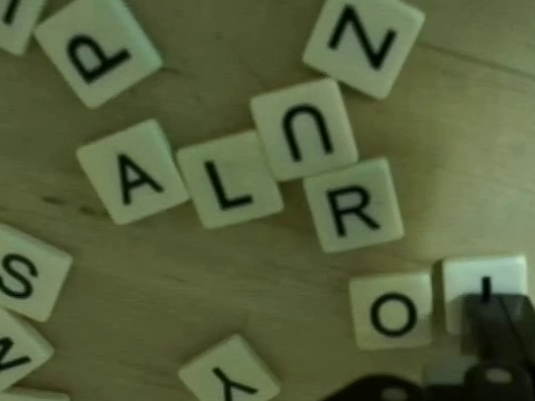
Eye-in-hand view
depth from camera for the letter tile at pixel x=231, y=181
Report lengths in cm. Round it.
16 cm

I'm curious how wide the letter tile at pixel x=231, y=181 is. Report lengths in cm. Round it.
2 cm

